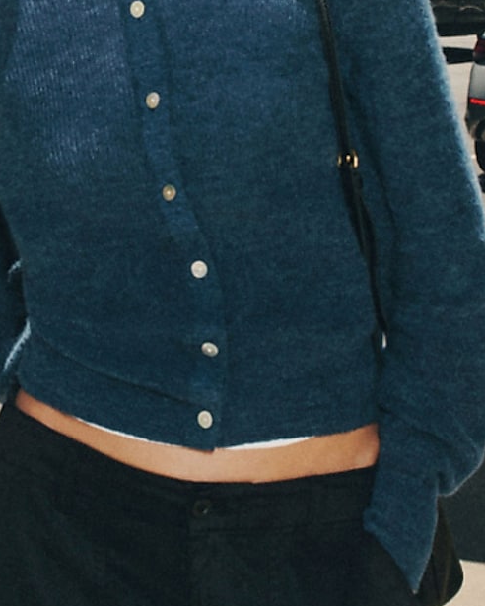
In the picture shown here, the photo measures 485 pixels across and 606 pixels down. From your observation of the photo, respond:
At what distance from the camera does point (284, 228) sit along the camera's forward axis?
2.04 meters

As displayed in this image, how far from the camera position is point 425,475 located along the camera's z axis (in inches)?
82.6

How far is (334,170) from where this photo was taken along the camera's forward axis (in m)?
2.05

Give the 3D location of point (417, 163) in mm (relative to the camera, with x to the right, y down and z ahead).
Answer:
(171, -137, 2053)

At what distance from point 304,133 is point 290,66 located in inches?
2.6

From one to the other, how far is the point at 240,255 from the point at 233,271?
0.06 feet

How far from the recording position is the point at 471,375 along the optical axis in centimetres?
209

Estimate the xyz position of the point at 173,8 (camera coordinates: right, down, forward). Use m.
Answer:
(-0.07, -0.29, 2.04)

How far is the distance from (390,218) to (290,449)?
0.25 m

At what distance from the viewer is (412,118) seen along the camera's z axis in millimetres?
2044

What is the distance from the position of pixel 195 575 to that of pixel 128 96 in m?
0.47

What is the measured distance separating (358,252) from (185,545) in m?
0.33

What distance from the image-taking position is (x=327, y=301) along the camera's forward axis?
207 cm

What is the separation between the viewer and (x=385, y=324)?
2131mm

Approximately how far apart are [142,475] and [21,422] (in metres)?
0.18

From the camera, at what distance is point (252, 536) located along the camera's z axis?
2051 mm

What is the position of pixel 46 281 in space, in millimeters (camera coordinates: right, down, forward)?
(-199, -22, 2127)

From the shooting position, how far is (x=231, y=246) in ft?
6.66
